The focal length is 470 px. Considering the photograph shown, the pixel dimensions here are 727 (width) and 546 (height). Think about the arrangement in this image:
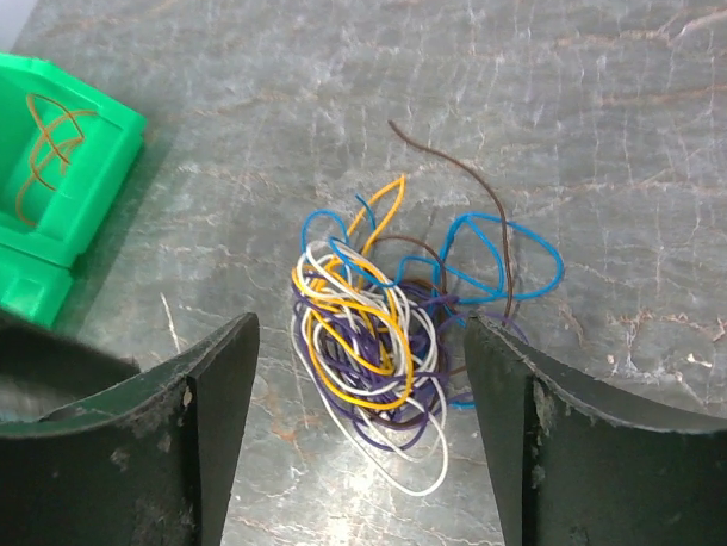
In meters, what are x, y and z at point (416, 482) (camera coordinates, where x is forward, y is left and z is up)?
(0.229, -0.026, -0.103)

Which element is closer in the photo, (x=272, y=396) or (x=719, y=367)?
(x=719, y=367)

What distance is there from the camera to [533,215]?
0.239 metres

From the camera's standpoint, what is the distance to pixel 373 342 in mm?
200

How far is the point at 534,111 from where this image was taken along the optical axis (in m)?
0.253

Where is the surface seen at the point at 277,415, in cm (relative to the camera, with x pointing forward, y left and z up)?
(26.5, 4.9, -8.1)

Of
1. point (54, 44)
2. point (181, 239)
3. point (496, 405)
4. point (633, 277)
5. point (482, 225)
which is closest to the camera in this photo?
point (496, 405)

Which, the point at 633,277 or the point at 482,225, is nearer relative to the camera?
the point at 633,277

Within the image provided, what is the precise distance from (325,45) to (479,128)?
0.435 feet

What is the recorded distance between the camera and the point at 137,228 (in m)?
0.345

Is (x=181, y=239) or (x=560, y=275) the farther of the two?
(x=181, y=239)

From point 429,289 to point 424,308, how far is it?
14 mm

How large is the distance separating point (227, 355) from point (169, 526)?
0.136ft

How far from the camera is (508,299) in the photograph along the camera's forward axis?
0.233 metres

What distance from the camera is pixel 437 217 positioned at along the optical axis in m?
0.259

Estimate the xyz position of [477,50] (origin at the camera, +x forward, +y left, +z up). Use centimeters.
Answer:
(27.6, -6.8, 13.3)

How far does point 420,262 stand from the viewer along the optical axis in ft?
0.841

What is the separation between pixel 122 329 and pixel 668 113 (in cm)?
35.6

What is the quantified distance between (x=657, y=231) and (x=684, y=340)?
51mm

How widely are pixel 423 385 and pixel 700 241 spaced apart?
142 mm

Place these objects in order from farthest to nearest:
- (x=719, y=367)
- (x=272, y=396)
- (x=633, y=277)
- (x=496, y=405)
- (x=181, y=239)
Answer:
(x=181, y=239) → (x=272, y=396) → (x=633, y=277) → (x=719, y=367) → (x=496, y=405)

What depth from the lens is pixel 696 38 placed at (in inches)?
9.08

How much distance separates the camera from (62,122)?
402 millimetres
